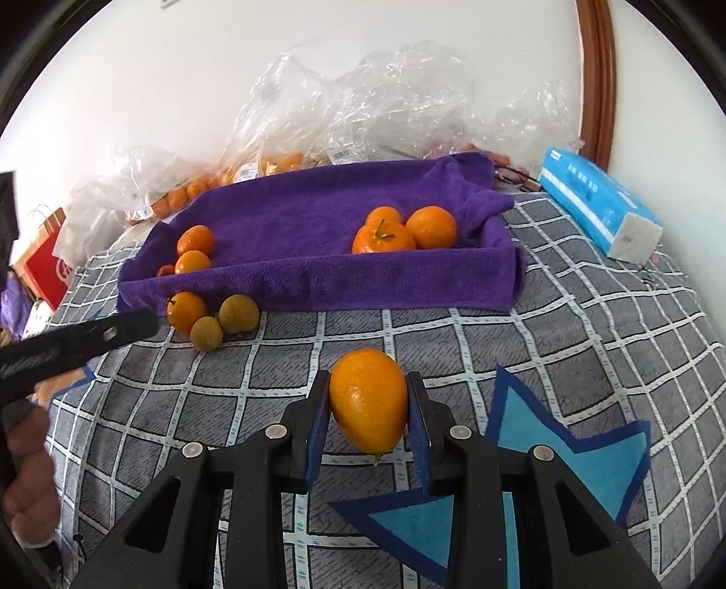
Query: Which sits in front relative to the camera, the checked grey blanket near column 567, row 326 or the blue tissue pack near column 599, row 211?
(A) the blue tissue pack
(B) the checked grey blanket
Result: B
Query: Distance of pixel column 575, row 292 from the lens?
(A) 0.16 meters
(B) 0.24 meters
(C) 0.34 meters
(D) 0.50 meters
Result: A
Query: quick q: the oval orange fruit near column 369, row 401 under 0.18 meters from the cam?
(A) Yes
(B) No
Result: A
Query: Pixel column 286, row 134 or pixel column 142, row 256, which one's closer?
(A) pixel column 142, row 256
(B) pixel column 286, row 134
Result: A
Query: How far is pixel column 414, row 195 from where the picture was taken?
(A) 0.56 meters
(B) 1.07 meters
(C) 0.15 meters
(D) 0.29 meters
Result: D
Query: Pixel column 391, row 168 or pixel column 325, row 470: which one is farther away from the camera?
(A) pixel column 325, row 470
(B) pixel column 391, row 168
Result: B
